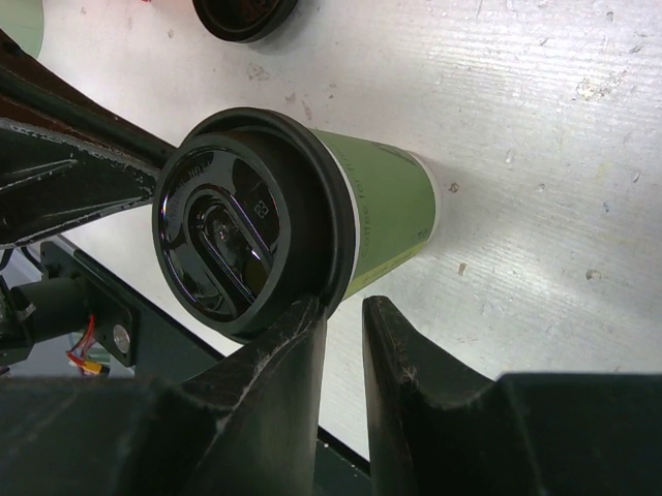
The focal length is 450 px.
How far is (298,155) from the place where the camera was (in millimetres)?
152

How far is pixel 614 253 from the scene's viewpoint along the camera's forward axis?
0.192 m

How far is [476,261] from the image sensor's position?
0.761 ft

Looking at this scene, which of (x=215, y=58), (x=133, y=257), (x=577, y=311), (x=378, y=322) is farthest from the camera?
(x=133, y=257)

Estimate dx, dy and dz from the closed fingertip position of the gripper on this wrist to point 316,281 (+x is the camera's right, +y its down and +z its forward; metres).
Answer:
(-0.009, -0.007, 0.002)

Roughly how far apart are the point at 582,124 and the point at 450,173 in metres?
0.065

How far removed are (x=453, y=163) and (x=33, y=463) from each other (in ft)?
0.738

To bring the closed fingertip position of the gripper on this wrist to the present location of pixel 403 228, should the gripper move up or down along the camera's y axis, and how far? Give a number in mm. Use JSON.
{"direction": "up", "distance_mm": 26}

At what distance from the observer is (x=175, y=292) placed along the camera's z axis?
173 mm

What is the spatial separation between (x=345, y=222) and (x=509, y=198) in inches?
4.27

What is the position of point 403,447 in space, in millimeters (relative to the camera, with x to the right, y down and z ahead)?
(10, 28, 62)

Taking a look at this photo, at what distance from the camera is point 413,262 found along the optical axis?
10.05 inches

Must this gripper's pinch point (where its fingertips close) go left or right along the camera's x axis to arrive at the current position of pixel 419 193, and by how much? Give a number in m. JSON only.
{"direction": "right", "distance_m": 0.040}

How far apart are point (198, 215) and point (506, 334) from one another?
6.41 inches

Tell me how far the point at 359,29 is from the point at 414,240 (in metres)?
0.126

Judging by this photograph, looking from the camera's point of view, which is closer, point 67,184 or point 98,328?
point 67,184

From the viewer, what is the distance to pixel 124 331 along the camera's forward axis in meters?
0.464

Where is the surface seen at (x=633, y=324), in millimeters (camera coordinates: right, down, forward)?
(135, 34, 192)

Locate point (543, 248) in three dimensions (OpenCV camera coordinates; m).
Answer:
(0.102, 0.000, 0.210)

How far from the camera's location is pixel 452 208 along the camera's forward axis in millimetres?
235

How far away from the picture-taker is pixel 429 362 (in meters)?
0.085

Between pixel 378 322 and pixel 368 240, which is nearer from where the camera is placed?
pixel 378 322

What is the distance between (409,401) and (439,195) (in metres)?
0.189

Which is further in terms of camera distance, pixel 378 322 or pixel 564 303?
pixel 564 303

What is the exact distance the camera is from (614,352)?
0.198 metres

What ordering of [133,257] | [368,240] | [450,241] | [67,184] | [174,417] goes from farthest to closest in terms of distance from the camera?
[133,257]
[450,241]
[67,184]
[368,240]
[174,417]

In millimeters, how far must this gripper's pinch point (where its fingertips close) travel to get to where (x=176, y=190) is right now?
74
